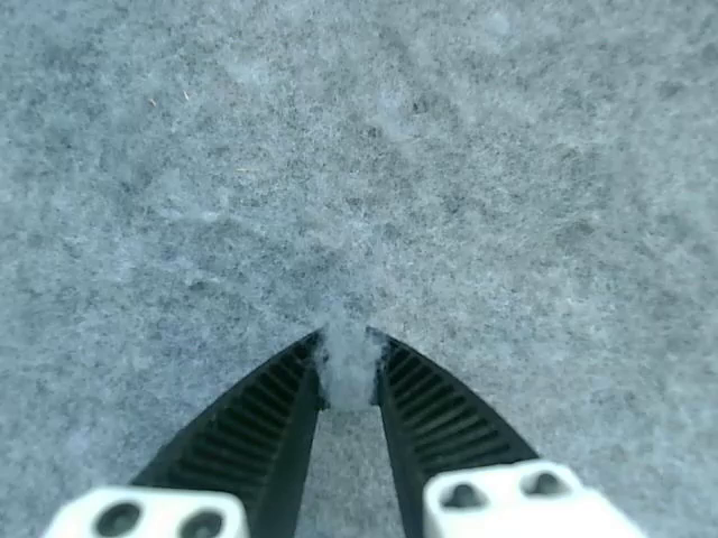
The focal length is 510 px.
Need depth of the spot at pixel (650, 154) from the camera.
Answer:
About 0.129 metres
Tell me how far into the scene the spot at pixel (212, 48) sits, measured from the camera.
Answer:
About 0.136 metres
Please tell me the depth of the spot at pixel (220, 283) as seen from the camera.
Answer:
About 0.134 metres
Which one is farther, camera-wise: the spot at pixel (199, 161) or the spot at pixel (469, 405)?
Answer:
The spot at pixel (199, 161)
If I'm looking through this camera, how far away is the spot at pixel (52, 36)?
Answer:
About 0.139 metres
